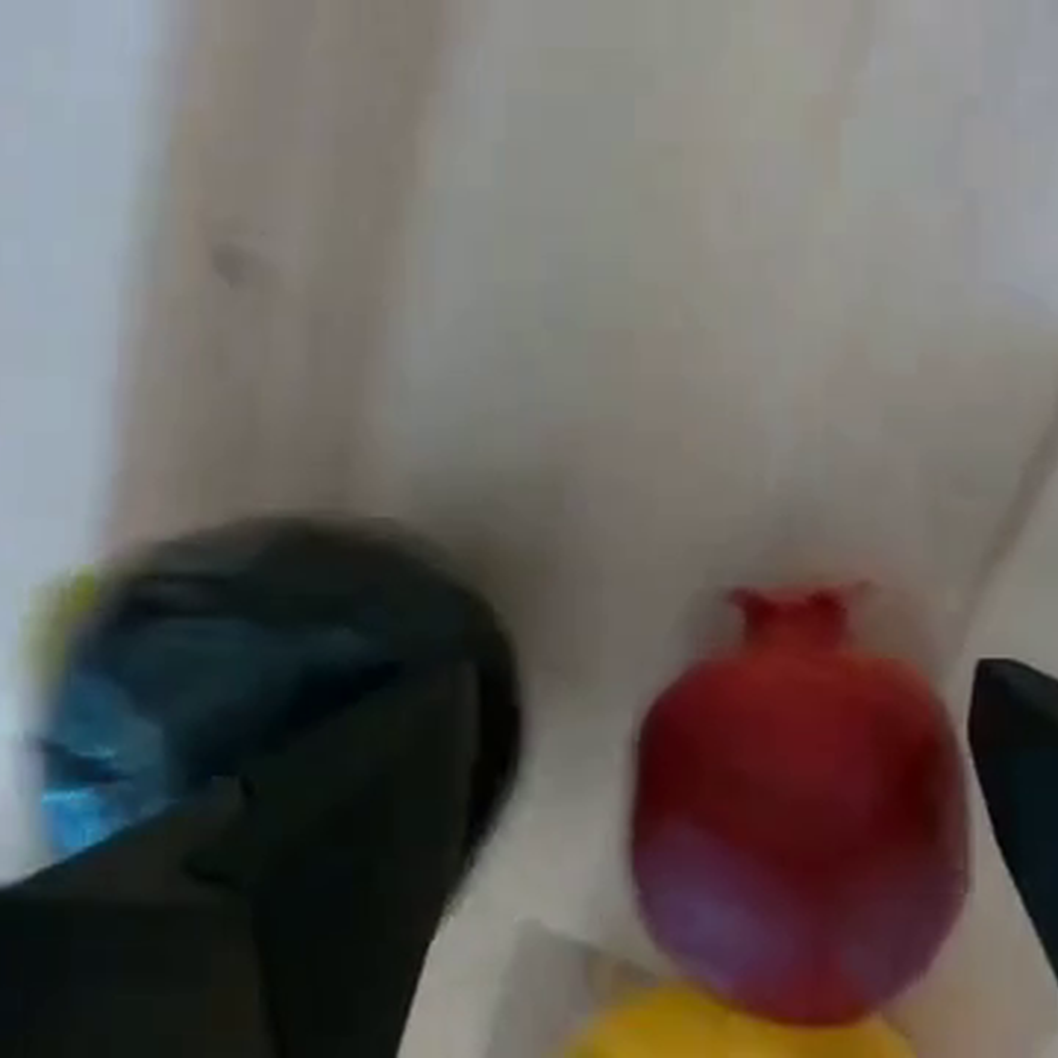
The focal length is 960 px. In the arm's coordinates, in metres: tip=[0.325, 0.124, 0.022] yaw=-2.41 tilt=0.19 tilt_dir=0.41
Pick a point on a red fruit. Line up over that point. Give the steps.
Red fruit: at (800, 797)
Spot straight below the gripper: (732, 679)
Offset right in the picture: about 0.009 m
Offset up in the picture: about -0.009 m
Picture right, in the arm's axes = (cos(yaw), sin(yaw)) = (cos(-2.41), sin(-2.41)) = (-0.744, -0.668)
Picture up, in the arm's axes = (-sin(yaw), cos(yaw)) = (0.668, -0.744)
Move = offset right * picture right + offset up * picture up = 0.009 * (-0.744, -0.668) + (-0.009) * (0.668, -0.744) = (-0.013, 0.001) m
Target = tip + move = (0.325, 0.124) + (-0.013, 0.001) = (0.312, 0.125) m
Length of the move = sqrt((-0.013)^2 + 0.001^2) = 0.013 m
Already lined up (within 0.02 m)? 0.013 < 0.02, so yes
